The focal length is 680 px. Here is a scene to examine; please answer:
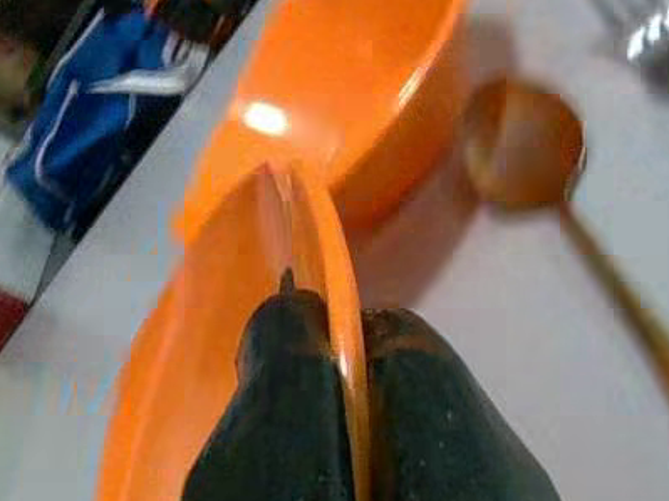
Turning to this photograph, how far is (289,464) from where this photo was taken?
6.0cm

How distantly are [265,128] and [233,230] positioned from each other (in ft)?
0.527

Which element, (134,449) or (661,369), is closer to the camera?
(661,369)

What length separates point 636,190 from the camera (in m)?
0.184

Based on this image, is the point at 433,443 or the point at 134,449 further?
the point at 134,449

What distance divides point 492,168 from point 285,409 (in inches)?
7.16

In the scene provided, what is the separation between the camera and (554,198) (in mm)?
206

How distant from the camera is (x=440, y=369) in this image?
71mm

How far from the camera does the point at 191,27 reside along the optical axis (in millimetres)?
750

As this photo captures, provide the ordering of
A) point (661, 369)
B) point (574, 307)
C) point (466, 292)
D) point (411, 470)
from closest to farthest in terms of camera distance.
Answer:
point (411, 470), point (661, 369), point (574, 307), point (466, 292)

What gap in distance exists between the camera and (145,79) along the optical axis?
76.2cm

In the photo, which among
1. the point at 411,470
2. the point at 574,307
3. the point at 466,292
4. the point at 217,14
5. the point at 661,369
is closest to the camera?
the point at 411,470

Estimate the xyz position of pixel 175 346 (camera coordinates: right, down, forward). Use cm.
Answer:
(-5.6, 3.4, 23.2)

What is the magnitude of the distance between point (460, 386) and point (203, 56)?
72.6cm

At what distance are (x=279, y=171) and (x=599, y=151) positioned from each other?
101 millimetres

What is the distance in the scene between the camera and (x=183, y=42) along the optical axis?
765mm

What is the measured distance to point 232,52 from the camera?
640 mm

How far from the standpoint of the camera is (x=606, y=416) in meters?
0.159

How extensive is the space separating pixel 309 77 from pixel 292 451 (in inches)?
11.95

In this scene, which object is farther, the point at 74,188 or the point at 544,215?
the point at 74,188

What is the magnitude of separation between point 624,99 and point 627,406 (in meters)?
0.092

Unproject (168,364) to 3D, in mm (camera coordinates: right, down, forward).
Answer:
(-59, 41, 235)

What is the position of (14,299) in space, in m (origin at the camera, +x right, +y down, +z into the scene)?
(-0.417, 0.063, 0.845)
